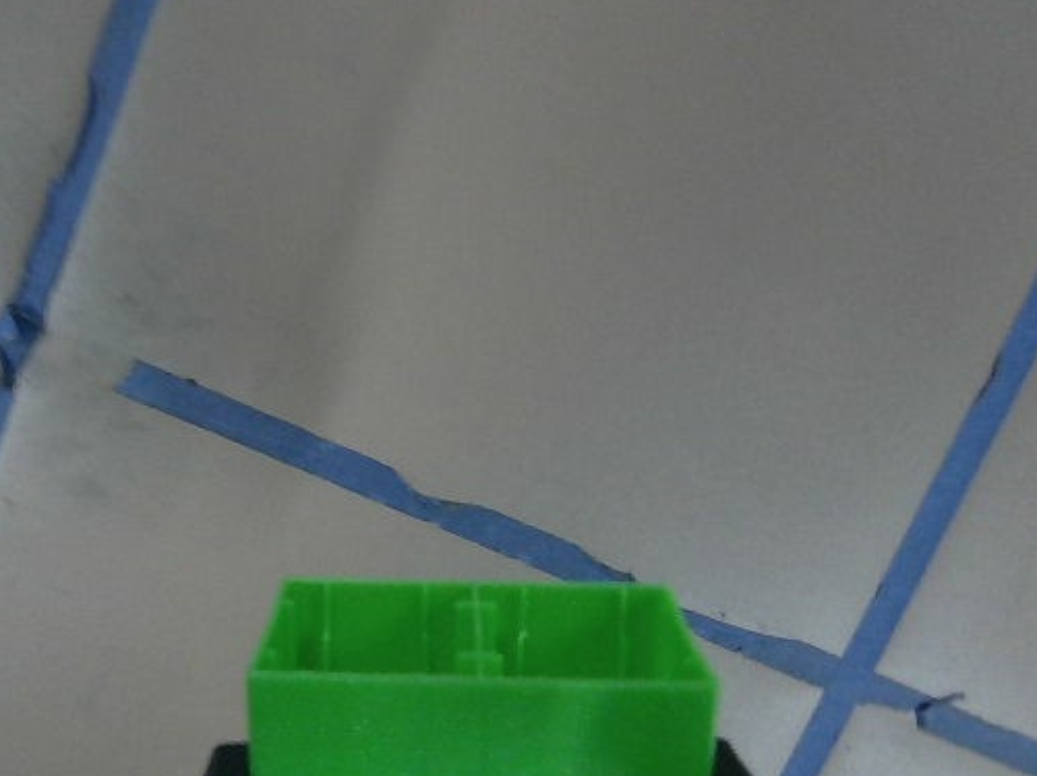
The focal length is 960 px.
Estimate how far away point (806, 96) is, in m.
0.237
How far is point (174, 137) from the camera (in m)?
0.237
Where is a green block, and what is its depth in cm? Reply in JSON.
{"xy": [491, 748], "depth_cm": 13.2}
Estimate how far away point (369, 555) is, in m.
0.256
